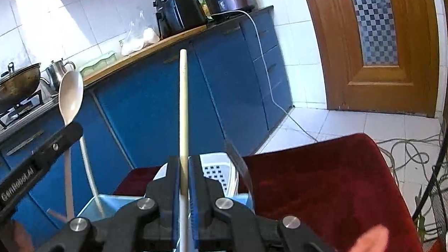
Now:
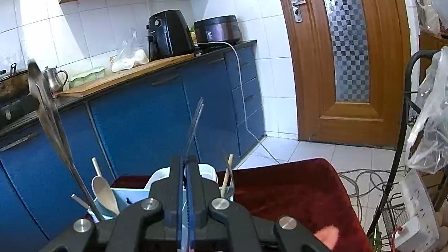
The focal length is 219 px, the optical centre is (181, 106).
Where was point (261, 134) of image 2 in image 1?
[288, 105]
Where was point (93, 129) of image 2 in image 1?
[103, 118]
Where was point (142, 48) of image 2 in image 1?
[151, 27]
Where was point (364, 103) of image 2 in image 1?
[393, 65]
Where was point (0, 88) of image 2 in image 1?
[1, 90]
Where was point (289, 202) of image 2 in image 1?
[329, 192]
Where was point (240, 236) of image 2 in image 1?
on the gripper
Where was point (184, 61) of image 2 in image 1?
[196, 34]
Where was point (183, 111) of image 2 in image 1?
[202, 88]
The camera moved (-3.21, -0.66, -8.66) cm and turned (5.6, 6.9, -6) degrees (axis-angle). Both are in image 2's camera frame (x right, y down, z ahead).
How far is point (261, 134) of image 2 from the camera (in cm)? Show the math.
Match in image 1: (288, 105)
Lens distortion: too large to triangulate
Estimated depth ≈ 165.7 cm
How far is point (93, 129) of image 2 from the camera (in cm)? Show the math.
Match in image 1: (103, 118)
Lens distortion: too large to triangulate
Estimated depth ≈ 75.2 cm
